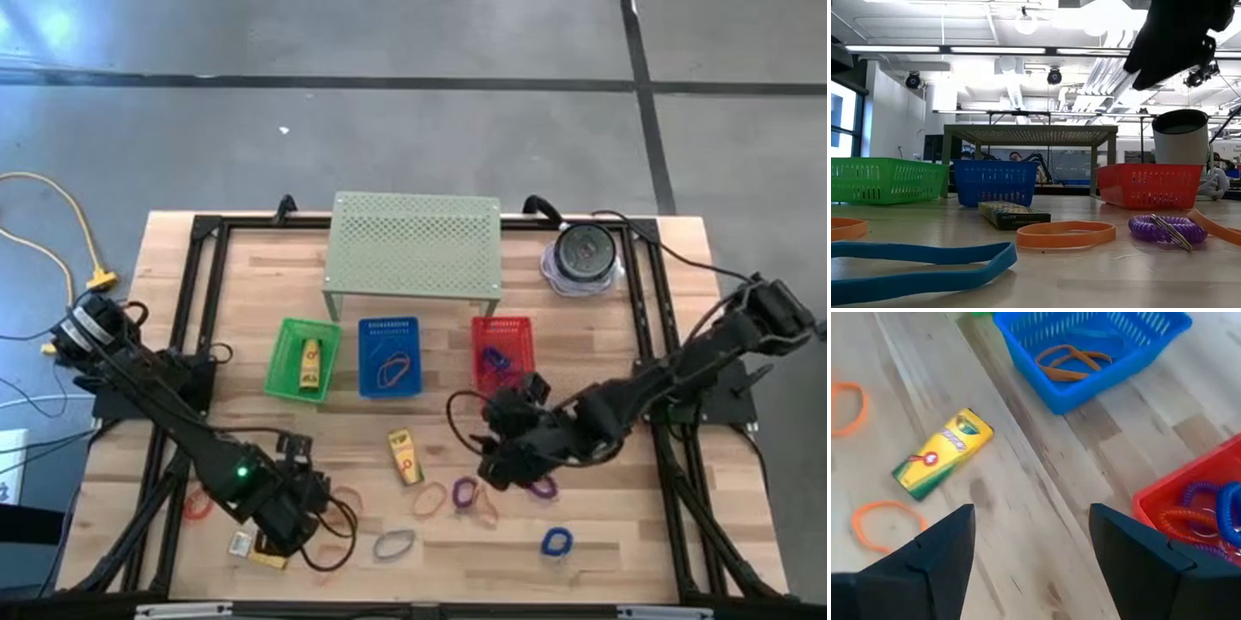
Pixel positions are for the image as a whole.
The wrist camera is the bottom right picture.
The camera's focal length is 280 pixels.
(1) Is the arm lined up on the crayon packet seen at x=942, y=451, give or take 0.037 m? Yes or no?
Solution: No
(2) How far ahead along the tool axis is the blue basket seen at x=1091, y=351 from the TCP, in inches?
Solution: About 9.1 in
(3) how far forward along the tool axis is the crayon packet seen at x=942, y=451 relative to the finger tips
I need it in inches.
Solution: About 6.0 in
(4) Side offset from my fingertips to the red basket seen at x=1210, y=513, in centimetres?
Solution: Right 15.9 cm
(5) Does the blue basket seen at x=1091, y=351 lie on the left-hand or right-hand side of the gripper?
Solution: Right
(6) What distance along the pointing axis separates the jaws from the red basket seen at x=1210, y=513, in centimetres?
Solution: About 10.9 cm
